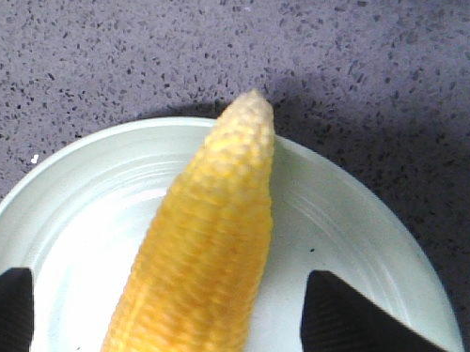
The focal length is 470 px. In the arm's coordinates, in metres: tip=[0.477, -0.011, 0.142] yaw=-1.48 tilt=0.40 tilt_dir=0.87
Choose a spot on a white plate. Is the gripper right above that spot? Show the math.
White plate: at (72, 222)
Where the gripper would land: (197, 274)
Offset right in the image ≈ -0.067 m
Offset up in the image ≈ 0.006 m
Image right, in the arm's axes = (cos(yaw), sin(yaw)) = (cos(-1.48), sin(-1.48)) = (0.091, -0.996)
Image up, in the arm's axes = (-sin(yaw), cos(yaw)) = (0.996, 0.091)
Move = offset right × image right + offset up × image up = -0.067 × (0.091, -0.996) + 0.006 × (0.996, 0.091) = (0.000, 0.067) m
Goal = tip + move = (0.477, -0.011) + (0.000, 0.067) = (0.477, 0.056) m
Distance to move = √(0.000² + 0.067²) = 0.067 m
Lined up (within 0.02 m)? 0.067 ≥ 0.02, so no
